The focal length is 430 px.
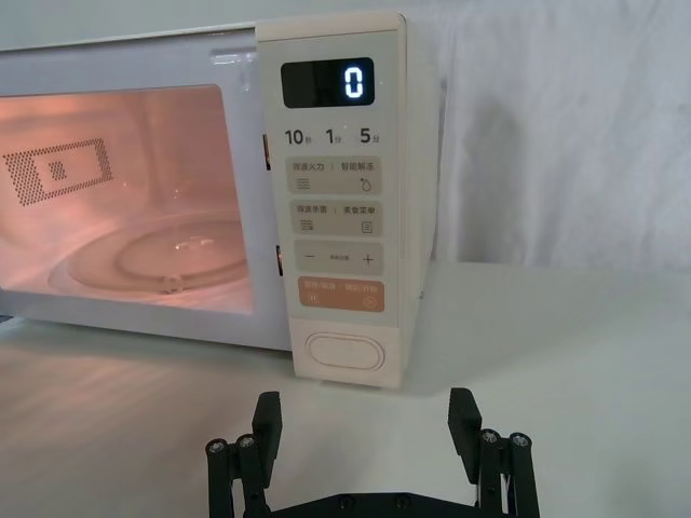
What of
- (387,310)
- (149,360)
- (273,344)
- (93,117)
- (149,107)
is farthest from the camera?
(149,107)

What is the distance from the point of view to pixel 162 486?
0.844 ft

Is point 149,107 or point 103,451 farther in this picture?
point 149,107

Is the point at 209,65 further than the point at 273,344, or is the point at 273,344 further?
the point at 273,344

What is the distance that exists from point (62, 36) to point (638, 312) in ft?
3.325

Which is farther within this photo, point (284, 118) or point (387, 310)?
point (387, 310)

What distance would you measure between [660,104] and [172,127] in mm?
617

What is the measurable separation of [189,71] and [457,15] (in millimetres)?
386

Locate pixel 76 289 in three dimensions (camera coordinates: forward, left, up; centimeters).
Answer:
(40.6, 25.9, -2.7)

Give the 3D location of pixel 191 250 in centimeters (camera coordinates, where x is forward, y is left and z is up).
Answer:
(47.3, 17.0, 1.2)

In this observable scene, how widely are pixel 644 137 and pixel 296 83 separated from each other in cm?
47.3

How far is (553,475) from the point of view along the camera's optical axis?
25.3 cm

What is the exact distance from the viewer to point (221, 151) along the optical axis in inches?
23.32

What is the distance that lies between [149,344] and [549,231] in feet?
1.669

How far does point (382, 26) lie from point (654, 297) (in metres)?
0.403

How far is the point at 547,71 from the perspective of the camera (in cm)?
50.4

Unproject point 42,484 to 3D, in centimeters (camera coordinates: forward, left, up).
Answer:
(26.3, 18.8, -13.9)

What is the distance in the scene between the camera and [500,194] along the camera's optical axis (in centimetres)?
57.6

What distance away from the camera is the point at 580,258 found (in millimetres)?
579

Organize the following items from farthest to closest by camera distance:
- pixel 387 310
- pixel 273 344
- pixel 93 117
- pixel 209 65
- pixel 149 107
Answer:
pixel 149 107
pixel 93 117
pixel 273 344
pixel 387 310
pixel 209 65

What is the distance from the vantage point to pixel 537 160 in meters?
0.547

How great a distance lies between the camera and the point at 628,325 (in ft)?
1.284

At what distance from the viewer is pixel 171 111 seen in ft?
1.923
